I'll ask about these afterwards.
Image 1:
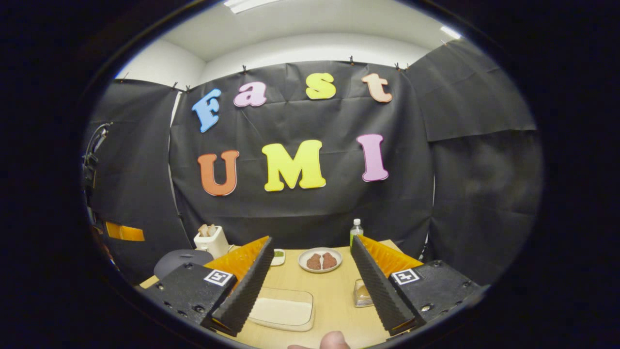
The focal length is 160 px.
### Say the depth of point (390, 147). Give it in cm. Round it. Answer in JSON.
{"value_cm": 86}

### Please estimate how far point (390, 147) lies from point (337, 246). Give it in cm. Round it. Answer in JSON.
{"value_cm": 78}

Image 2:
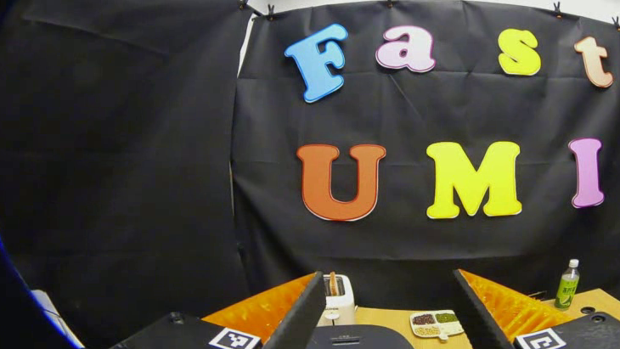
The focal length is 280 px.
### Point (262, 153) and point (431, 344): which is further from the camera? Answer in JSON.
{"value": "point (262, 153)"}

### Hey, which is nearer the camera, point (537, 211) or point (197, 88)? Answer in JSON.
{"value": "point (537, 211)"}

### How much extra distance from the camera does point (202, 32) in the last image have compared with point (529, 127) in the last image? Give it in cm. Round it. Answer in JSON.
{"value_cm": 14}

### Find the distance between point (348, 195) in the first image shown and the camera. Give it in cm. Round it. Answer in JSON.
{"value_cm": 88}

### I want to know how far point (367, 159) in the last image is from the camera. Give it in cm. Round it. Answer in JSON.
{"value_cm": 89}

